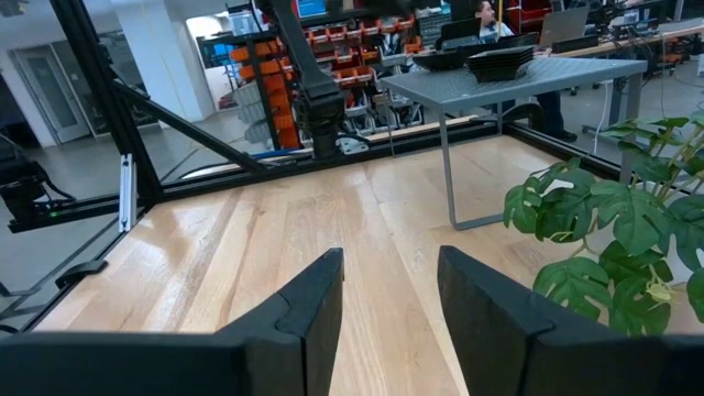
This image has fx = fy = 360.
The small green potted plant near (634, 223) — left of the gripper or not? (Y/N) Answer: N
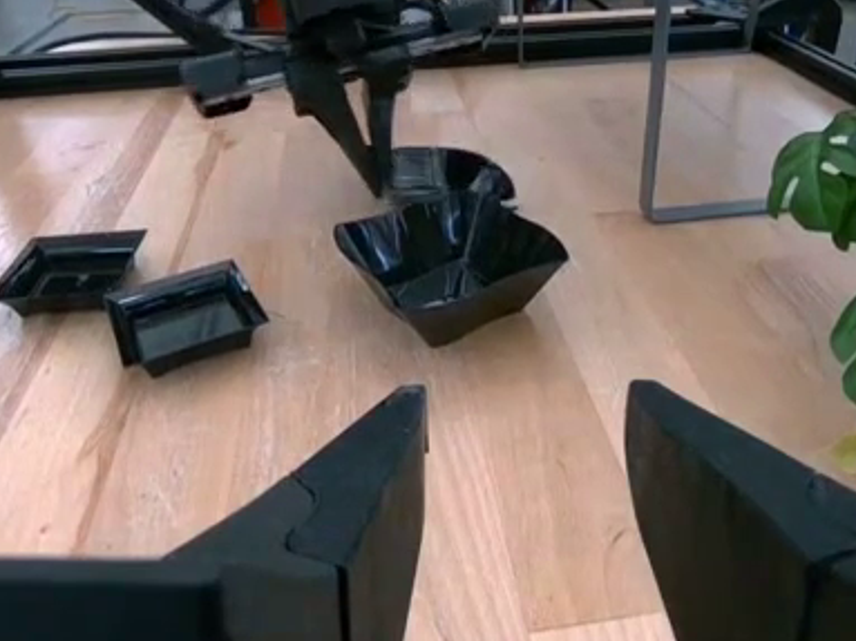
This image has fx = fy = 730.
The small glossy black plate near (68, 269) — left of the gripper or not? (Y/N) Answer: Y
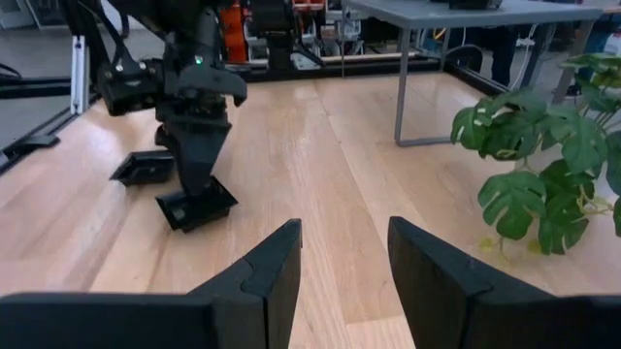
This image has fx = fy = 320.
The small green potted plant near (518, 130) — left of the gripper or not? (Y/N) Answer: N
